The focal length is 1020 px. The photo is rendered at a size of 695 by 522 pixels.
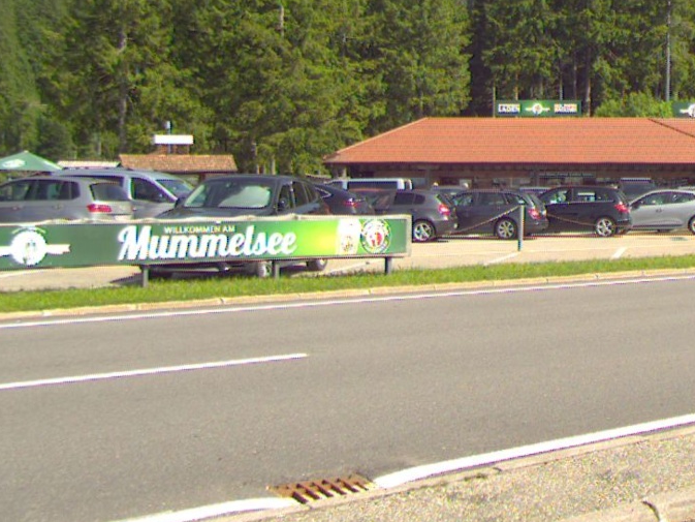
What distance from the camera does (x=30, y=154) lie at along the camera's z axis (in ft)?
145

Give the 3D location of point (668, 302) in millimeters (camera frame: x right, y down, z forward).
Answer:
(3657, 470, 11267)

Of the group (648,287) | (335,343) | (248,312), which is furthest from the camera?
(648,287)

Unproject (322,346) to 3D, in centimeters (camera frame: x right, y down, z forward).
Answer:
(-18, 68, 873)

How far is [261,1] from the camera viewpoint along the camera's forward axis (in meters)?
63.2

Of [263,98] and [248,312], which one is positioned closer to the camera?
[248,312]

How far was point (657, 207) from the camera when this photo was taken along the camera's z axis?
31867 mm

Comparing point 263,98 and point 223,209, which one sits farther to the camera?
point 263,98

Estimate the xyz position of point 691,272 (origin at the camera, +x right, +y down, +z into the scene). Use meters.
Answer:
(5.18, 0.19, 14.82)

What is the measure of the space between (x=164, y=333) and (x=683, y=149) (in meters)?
52.5

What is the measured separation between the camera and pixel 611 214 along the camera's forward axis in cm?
3024

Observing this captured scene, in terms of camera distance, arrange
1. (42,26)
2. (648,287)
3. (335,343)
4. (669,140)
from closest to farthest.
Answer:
(335,343), (648,287), (669,140), (42,26)

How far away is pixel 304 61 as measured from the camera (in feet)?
207

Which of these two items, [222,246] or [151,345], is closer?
[151,345]

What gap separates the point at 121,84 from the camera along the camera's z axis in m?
64.3

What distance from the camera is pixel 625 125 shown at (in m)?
61.0

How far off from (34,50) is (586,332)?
196ft

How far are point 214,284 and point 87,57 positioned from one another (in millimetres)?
54194

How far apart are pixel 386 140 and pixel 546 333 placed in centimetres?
5340

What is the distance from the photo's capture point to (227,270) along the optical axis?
13988mm

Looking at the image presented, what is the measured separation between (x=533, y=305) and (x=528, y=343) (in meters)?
2.49

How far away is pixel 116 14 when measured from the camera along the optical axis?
205ft

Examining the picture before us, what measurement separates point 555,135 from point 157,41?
26.4m
